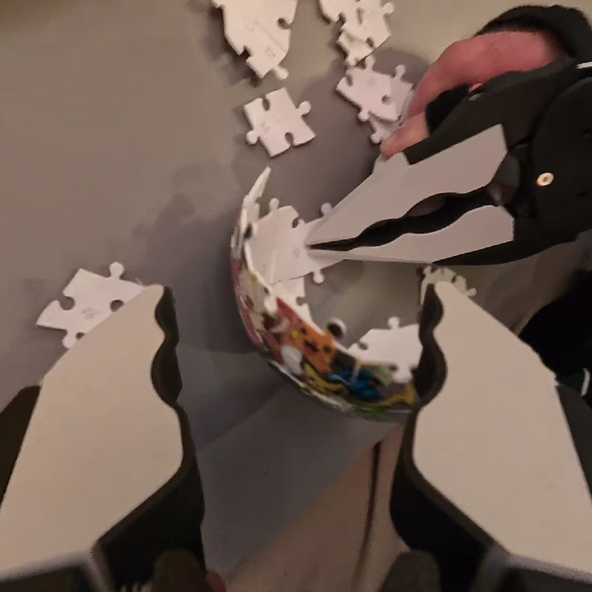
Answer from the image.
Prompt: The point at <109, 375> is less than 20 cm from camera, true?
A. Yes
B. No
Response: A. Yes

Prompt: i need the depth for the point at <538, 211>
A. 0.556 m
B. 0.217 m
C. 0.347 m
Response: B. 0.217 m

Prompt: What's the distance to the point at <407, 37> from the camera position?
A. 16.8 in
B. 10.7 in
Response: B. 10.7 in

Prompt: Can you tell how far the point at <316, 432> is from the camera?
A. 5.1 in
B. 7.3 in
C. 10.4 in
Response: C. 10.4 in

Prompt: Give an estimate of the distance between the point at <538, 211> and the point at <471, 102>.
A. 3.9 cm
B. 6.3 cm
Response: B. 6.3 cm

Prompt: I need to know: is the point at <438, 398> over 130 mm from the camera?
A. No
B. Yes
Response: A. No

